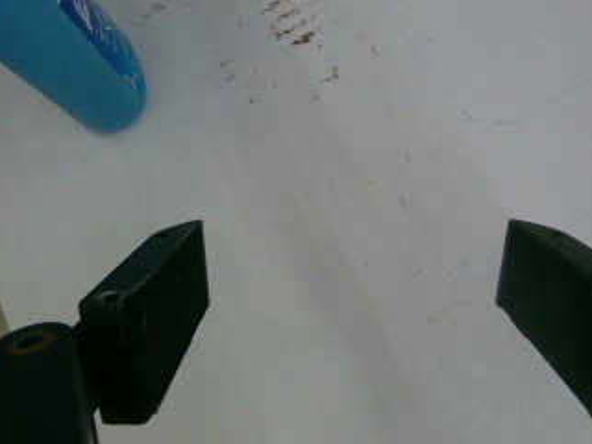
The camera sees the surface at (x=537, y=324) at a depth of 3.3 in.
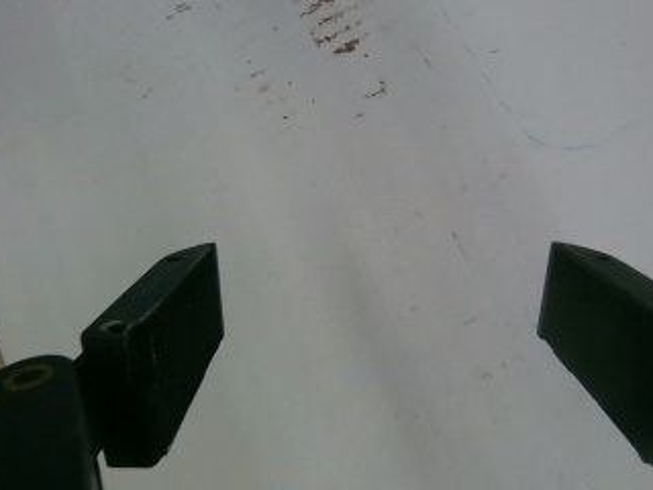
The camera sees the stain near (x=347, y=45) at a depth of 10.0 in.
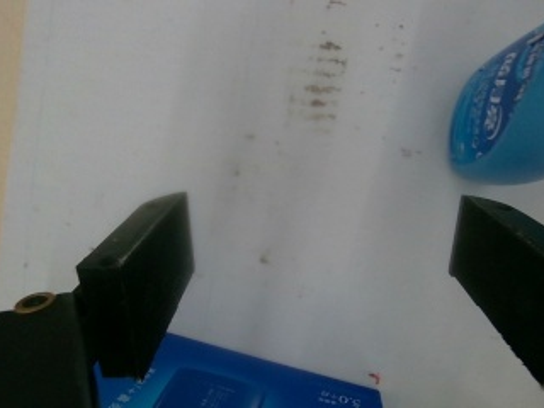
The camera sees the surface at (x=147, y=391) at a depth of 9.5 in.
